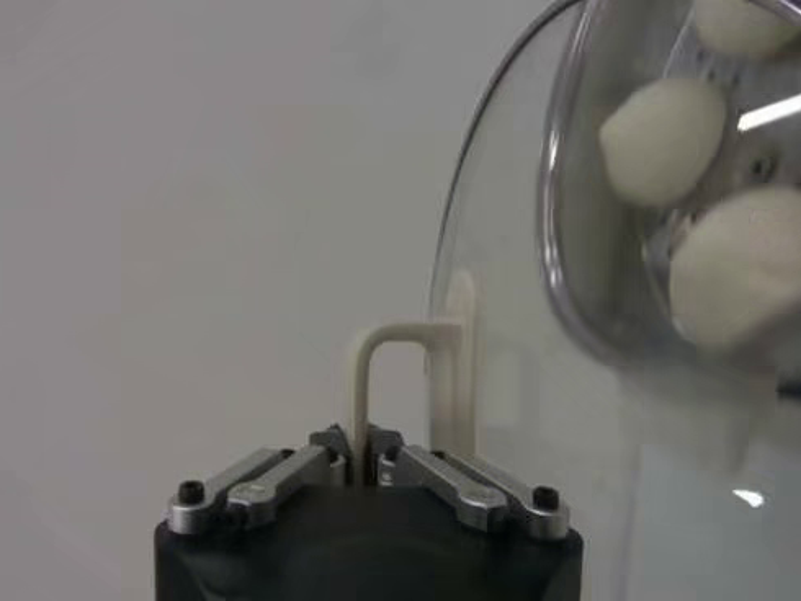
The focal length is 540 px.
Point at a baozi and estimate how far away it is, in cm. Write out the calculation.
Position in the image: (661, 141)
Opposite edges: (626, 101), (701, 176)
Size in the image = √((701 - 626)² + (176 - 101)²) = 106 px
Physical size ≈ 6.4 cm
Depth = focal length × physical size / size in the image = 540 × 6.4 / 106 = 32.6 cm
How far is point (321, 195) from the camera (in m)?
0.55
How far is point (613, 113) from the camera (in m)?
0.34
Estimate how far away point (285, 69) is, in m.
0.55
